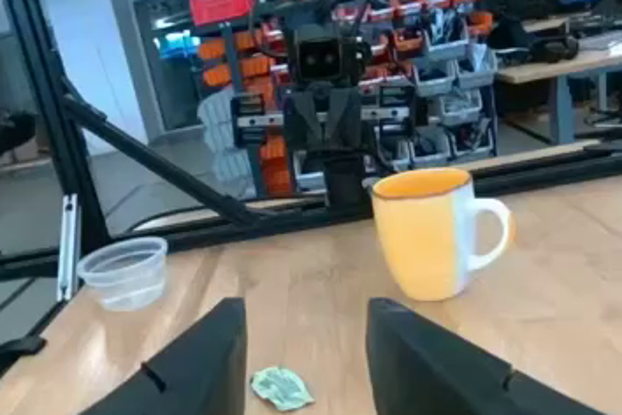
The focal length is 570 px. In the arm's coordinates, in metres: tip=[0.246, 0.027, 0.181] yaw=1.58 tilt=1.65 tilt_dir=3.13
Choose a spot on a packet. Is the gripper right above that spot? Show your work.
Packet: at (283, 391)
Going straight down, the gripper lands: below the image
Gap right in the image: about -0.026 m
Gap up in the image: about 0.271 m
Image right, in the arm's axes = (cos(yaw), sin(yaw)) = (cos(1.58), sin(1.58)) = (-0.009, 1.000)
Image up, in the arm's axes = (-sin(yaw), cos(yaw)) = (-1.000, -0.009)
Move = gap right * image right + gap up * image up = -0.026 * (-0.009, 1.000) + 0.271 * (-1.000, -0.009) = (-0.271, -0.028) m
Goal = tip + move = (0.246, 0.027) + (-0.271, -0.028) = (-0.025, -0.001) m
Distance to move = sqrt((-0.271)^2 + (-0.028)^2) = 0.272 m
Lined up (within 0.02 m)? 0.272 >= 0.02, so no
